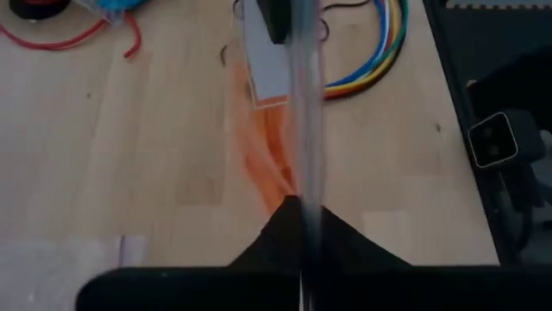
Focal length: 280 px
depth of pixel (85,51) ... 0.311 m
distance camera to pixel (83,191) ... 0.254 m
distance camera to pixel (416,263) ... 0.244 m
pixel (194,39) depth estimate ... 0.324 m
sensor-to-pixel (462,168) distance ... 0.280 m
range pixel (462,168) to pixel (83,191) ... 0.368 m
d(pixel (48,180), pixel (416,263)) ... 0.343 m
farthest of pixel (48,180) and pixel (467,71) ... pixel (467,71)
